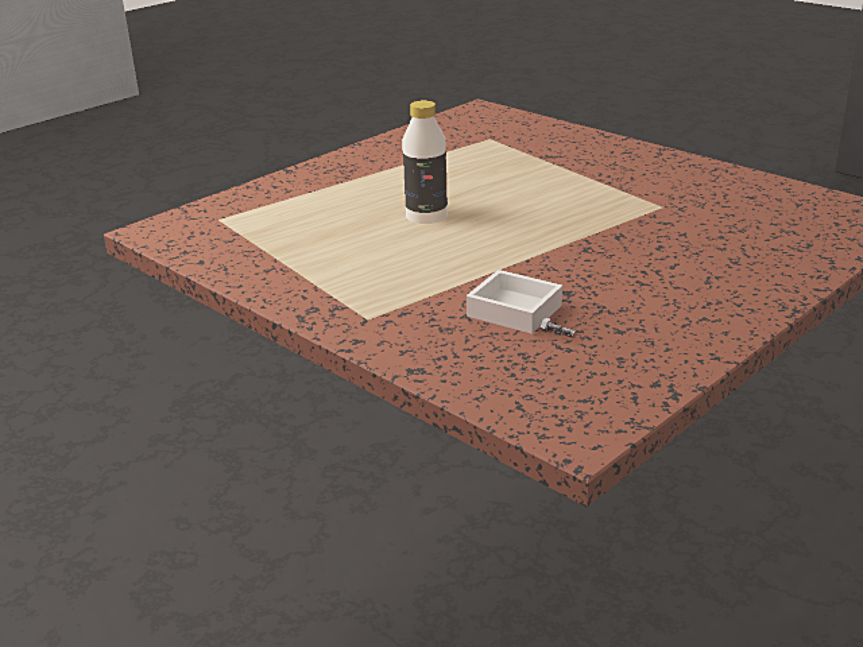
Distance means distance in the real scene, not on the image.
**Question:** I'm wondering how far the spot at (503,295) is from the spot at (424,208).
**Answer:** ~23cm

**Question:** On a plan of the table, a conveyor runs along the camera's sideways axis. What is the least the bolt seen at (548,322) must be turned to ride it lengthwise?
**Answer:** ~39°

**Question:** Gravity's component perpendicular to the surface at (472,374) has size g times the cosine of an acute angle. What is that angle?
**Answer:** ~0°

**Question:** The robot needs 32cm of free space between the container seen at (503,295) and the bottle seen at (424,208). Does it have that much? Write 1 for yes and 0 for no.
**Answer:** 0

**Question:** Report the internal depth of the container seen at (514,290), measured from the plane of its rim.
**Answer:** ~2cm

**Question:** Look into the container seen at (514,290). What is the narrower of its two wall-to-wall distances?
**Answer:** ~6cm

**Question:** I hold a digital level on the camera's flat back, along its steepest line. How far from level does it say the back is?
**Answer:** ~61°

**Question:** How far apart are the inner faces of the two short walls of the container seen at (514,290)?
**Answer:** ~7cm

